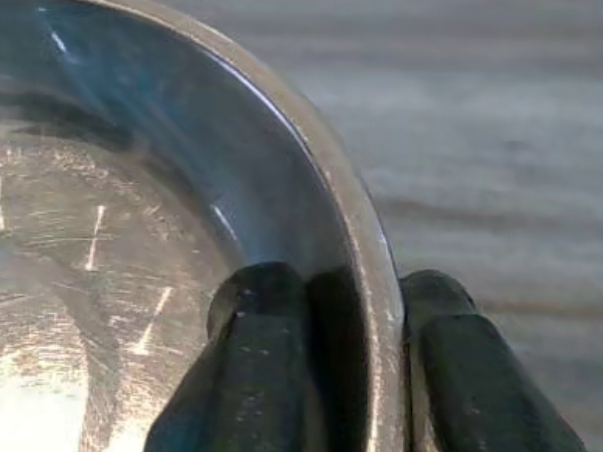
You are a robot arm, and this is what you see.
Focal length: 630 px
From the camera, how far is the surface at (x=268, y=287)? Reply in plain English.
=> 0.083m or so.
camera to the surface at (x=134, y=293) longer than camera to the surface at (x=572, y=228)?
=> no
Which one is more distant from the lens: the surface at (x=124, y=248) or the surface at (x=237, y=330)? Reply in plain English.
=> Looks like the surface at (x=124, y=248).
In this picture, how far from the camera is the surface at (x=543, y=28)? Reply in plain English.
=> 0.297m from the camera.
